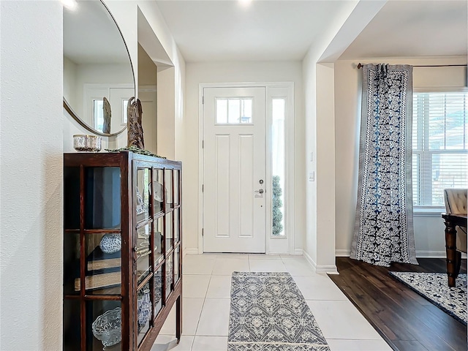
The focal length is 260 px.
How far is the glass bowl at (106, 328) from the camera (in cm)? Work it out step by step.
Endpoints: (105, 311), (105, 350)
Physical span: about 15.7 cm
Span in the image = 350 - 311 = 39 px
Depth = focal length * physical span / span in the image = 260 * 15.7 / 39 = 104.7 cm
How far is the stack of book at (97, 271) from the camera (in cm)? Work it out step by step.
Endpoints: (74, 279), (121, 278)
Physical span: about 17.7 cm
Span in the image = sqrt((121 - 74)^2 + (279 - 278)^2) = 47 px
Depth = focal length * physical span / span in the image = 260 * 17.7 / 47 = 97.9 cm
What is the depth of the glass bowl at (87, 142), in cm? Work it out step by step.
Endpoints: (73, 142), (101, 143)
Physical span: about 12.1 cm
Span in the image = sqrt((101 - 73)^2 + (143 - 142)^2) = 28 px
Depth = focal length * physical span / span in the image = 260 * 12.1 / 28 = 112.4 cm
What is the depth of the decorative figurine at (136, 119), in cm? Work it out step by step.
Endpoints: (135, 97), (135, 148)
Physical span: about 33.3 cm
Span in the image = 148 - 97 = 51 px
Depth = focal length * physical span / span in the image = 260 * 33.3 / 51 = 169.8 cm
